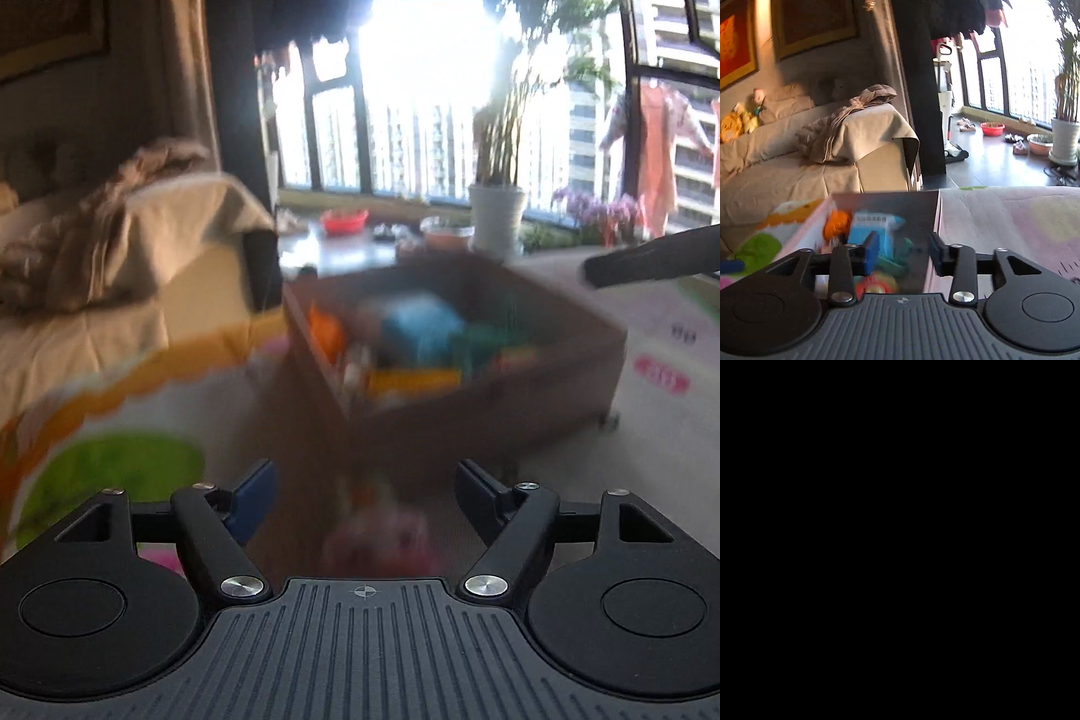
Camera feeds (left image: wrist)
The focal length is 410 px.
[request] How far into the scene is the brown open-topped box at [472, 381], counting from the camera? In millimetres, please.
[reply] 200 millimetres.
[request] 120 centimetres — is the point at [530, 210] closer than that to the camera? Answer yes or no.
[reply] No.
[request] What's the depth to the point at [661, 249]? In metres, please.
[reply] 0.149 metres.
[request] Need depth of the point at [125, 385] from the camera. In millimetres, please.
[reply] 343 millimetres.
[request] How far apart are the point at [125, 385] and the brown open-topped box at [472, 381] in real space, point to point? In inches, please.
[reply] 12.2 inches.
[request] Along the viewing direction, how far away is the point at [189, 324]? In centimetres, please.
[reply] 85.9 centimetres.
